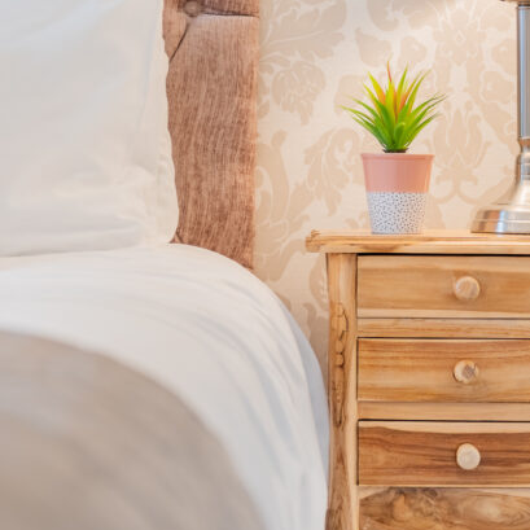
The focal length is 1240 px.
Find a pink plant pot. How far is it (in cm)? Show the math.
Position in the image: (397, 191)
Edge pixels: (394, 232), (401, 154)
Size in the image = √((401 − 394)² + (232 − 154)²) = 78 px
Real size ≈ 9.6 cm
Depth = focal length × real size / size in the image = 1240 × 9.6 / 78 = 152.6 cm
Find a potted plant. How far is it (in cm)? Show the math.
Position in the image: (395, 160)
Edge pixels: (390, 64), (398, 232)
Size in the image = √((398 − 390)² + (232 − 64)²) = 168 px
Real size ≈ 20.7 cm
Depth = focal length × real size / size in the image = 1240 × 20.7 / 168 = 152.8 cm
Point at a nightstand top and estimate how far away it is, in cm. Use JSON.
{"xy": [464, 244], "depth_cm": 141.2}
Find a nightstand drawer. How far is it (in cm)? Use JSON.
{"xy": [469, 454], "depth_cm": 139.1}
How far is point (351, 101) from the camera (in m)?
1.736
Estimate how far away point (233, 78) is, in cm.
165.6
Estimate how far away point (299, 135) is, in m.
1.733
